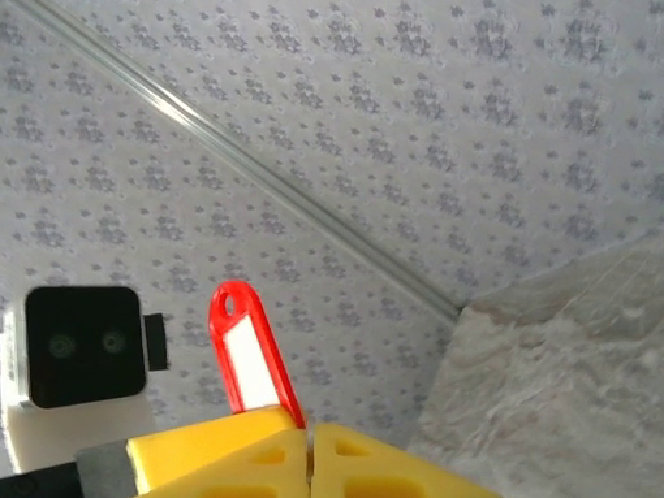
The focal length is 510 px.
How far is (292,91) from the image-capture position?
2.388 feet

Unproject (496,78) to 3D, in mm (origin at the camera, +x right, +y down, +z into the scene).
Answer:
(181, -188, 574)

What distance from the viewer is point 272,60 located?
69.9 centimetres

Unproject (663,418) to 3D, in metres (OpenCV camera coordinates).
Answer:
(0.286, 0.147, 0.450)

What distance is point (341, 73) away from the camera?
66.4 centimetres

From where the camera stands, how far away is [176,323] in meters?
0.75

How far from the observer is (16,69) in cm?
77.7

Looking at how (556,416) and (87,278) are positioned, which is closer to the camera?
(556,416)

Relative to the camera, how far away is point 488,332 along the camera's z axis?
2.559 ft

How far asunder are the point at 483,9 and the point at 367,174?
31.5 centimetres

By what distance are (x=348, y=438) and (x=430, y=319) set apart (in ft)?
2.88

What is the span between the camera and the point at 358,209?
0.87m

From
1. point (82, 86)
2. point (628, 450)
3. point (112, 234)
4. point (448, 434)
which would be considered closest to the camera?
point (628, 450)

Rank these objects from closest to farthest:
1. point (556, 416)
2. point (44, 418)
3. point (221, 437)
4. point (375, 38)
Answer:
point (221, 437) < point (44, 418) < point (556, 416) < point (375, 38)

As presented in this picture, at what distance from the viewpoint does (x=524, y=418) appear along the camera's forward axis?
1.949ft

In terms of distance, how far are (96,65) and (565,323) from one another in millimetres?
815

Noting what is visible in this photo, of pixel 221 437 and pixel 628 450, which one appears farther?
pixel 628 450

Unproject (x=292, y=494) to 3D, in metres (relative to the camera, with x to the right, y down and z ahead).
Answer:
(-0.005, 0.033, 0.067)

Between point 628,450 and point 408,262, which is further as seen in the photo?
point 408,262

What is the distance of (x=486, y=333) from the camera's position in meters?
0.78

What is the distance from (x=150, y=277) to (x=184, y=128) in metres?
0.27

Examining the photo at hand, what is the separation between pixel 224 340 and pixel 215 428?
0.085 ft

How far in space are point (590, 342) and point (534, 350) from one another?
86mm
